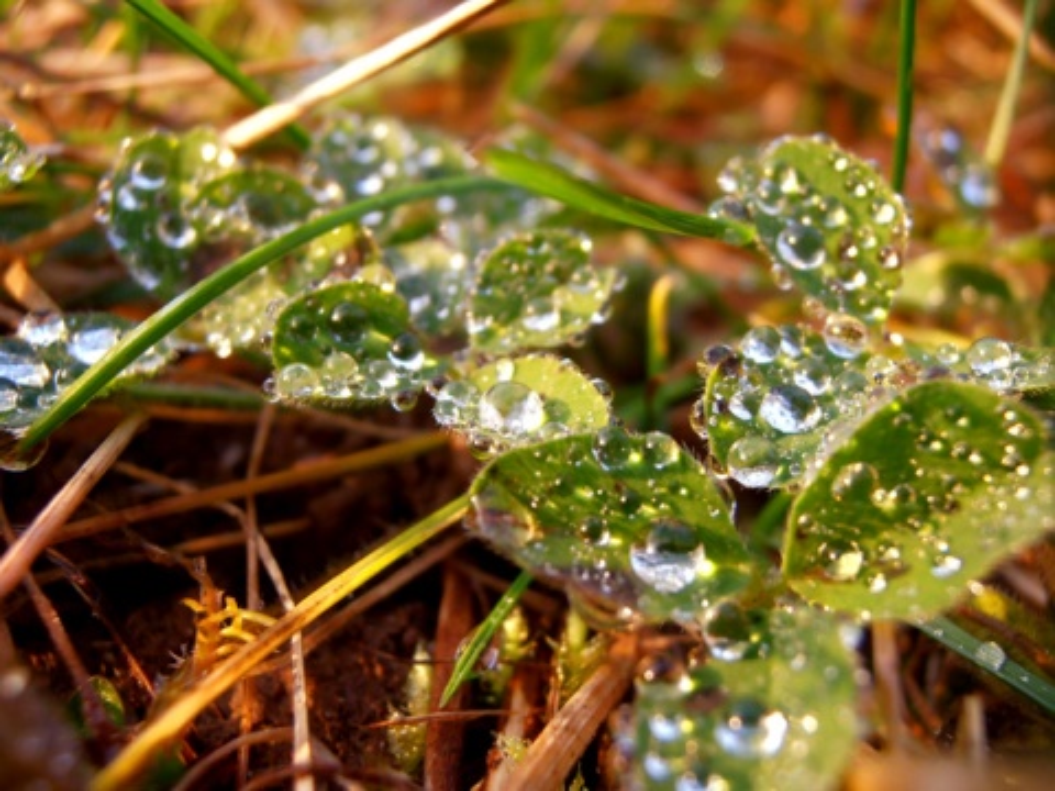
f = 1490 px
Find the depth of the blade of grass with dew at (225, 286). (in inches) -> 2.3 inches, roughly.
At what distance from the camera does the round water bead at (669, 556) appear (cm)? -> 5.3 centimeters from the camera.
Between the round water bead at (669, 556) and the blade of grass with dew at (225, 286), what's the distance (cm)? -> Close to 2.1 centimeters.
